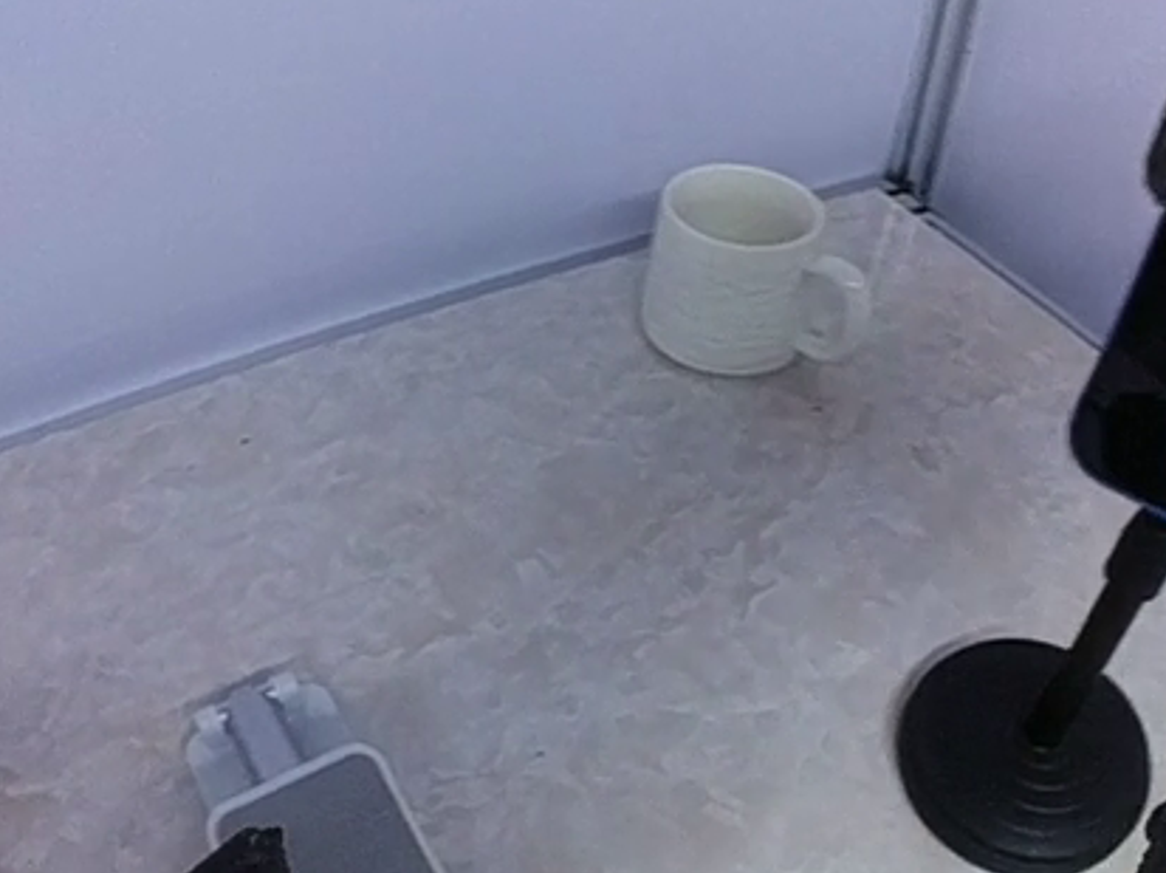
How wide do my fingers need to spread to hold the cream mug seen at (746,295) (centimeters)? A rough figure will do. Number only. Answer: 11
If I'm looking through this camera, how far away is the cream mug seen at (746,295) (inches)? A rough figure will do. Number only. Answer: 21
